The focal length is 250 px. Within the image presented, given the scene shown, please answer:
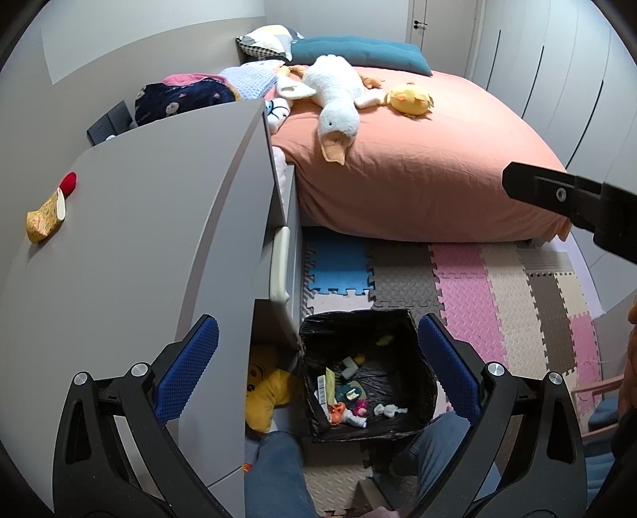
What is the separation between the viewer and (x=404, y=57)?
132.8 centimetres

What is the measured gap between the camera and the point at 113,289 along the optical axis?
0.14 metres

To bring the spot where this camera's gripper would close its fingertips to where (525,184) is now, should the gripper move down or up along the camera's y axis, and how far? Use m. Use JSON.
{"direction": "up", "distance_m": 0.067}

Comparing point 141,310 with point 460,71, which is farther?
point 460,71

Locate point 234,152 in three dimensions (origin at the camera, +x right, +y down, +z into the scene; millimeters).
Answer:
(-92, -109, 237)

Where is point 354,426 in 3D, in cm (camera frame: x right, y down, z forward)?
(10.3, 52.9, 61.6)

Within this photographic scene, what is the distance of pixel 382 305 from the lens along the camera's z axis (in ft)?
3.00

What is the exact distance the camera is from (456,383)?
0.226 feet

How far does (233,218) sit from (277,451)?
609mm

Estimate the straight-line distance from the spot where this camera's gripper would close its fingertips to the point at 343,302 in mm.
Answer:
829

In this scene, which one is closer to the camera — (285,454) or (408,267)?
(285,454)

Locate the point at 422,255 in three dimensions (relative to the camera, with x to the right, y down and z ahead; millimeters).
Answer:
(455, 4, 1034)

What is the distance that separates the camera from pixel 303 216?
3.108ft

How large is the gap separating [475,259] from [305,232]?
0.82m

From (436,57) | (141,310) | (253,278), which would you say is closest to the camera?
(141,310)

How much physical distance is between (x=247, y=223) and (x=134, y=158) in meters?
0.21

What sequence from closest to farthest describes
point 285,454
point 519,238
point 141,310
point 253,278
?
point 141,310, point 253,278, point 285,454, point 519,238

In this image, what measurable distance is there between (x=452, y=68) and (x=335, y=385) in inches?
137.27

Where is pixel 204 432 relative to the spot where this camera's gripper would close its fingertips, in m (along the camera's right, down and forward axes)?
(-0.092, 0.105, 0.009)

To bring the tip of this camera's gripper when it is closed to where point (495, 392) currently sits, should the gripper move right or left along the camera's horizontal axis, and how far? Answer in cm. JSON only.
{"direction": "right", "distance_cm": 5.4}

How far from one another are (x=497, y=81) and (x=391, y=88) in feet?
6.55

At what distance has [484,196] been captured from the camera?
79.9 centimetres

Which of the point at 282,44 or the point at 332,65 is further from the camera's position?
the point at 282,44

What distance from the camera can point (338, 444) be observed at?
0.61 metres

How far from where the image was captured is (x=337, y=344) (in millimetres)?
748

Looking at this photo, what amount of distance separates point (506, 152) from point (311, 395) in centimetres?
118.1

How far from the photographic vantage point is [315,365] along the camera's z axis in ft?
2.33
